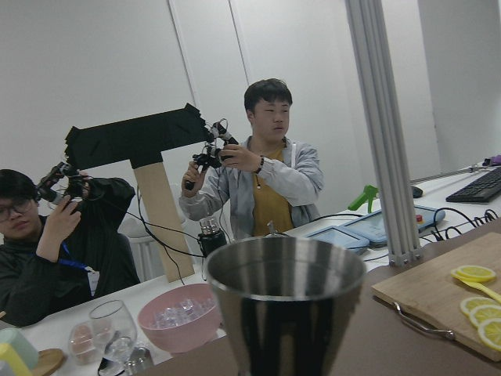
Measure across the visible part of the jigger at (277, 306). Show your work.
True size ≈ 3.5 cm
Endpoints: (219, 306), (354, 306)
Apparent size = 354 - 219 = 135 px
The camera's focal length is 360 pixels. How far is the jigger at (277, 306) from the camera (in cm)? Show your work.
Distance = focal length × true size / apparent size = 360 × 3.5 / 135 = 9.3 cm
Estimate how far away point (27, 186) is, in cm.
122.5
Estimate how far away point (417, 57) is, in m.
2.42
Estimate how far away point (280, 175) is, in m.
1.35
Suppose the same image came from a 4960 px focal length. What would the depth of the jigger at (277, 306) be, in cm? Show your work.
Distance = focal length × true size / apparent size = 4960 × 3.5 / 135 = 128.6 cm
